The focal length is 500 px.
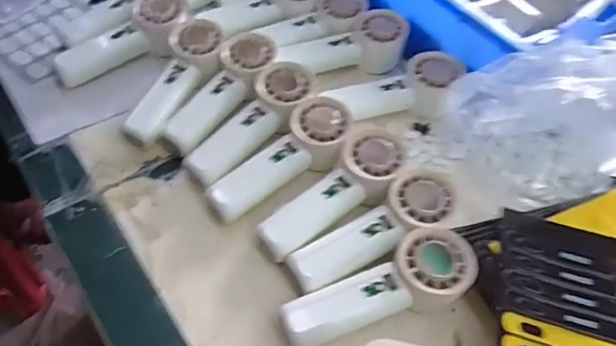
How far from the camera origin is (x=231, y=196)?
441 millimetres

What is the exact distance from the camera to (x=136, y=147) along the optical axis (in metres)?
0.484

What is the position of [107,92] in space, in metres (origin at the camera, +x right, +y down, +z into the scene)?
(-0.230, -0.092, 0.551)

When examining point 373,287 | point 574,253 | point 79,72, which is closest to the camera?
point 373,287

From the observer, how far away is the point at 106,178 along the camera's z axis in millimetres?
467

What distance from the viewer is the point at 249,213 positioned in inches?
17.87

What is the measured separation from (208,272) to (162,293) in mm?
42

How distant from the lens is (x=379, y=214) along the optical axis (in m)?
0.443

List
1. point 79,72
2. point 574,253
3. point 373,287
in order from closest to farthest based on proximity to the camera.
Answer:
point 373,287
point 574,253
point 79,72

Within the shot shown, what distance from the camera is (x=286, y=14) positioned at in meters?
0.624

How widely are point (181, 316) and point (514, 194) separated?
0.347 m

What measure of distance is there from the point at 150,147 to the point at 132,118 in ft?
0.109

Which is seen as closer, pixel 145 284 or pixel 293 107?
pixel 145 284

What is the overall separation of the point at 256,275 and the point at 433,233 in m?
0.151

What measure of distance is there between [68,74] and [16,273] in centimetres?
75.3

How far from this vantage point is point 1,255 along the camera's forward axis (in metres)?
1.036

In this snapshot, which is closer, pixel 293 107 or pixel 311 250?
pixel 311 250

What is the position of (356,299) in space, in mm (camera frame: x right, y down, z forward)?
(37, 98, 391)

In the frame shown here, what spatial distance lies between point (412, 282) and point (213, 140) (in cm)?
22.0

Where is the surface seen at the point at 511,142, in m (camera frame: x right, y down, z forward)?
(0.210, -0.032, 0.536)

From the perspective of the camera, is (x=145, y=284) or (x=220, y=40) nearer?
(x=145, y=284)

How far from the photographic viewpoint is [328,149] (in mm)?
476

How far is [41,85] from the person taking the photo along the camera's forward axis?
530 millimetres
